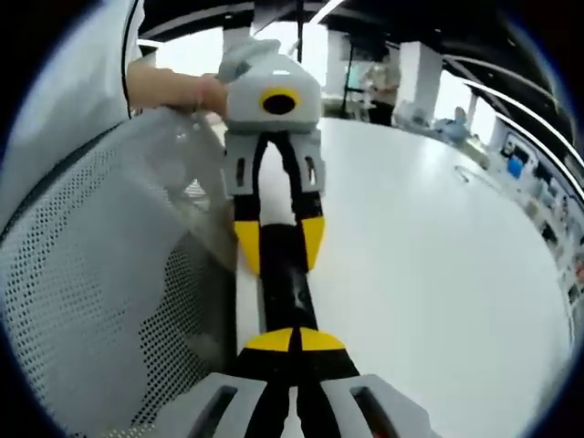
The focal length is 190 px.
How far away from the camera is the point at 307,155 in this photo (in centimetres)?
16.2

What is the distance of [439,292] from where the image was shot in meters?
0.159

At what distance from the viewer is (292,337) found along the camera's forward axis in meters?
0.100

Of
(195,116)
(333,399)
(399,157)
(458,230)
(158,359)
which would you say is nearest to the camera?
(333,399)

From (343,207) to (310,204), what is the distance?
0.330 ft

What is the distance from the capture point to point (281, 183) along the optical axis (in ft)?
0.926

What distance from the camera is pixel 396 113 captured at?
7.282 ft

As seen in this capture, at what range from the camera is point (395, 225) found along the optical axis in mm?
228

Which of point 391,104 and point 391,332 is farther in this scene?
point 391,104

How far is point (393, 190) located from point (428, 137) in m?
2.439

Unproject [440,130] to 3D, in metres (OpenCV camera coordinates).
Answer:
(1.768, -1.258, 1.558)

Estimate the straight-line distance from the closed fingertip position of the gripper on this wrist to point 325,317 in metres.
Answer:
0.026

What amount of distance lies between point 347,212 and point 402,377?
20.0 centimetres

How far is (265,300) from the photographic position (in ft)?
0.466

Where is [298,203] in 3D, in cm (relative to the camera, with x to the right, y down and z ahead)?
(0.5, -2.7, 16.4)

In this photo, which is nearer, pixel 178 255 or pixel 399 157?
pixel 178 255

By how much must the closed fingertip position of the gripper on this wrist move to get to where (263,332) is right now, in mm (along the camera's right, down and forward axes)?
(-34, 19, 5)

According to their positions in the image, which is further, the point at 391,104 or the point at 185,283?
the point at 391,104

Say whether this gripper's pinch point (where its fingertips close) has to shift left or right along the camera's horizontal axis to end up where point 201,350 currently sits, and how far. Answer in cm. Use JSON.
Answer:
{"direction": "left", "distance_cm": 9.7}

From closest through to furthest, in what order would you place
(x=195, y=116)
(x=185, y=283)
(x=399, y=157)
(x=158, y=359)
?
(x=158, y=359) → (x=185, y=283) → (x=195, y=116) → (x=399, y=157)

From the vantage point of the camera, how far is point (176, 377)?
106 mm

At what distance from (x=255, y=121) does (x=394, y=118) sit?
3.172m

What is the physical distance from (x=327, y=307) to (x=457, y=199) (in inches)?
15.52

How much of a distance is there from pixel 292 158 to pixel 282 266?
0.317 ft

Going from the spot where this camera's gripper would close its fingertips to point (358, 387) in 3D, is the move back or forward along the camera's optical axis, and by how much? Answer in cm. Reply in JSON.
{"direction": "back", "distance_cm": 8.2}

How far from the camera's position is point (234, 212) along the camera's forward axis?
0.153 m

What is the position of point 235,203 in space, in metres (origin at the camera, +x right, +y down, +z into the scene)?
(-0.047, -0.026, 0.154)
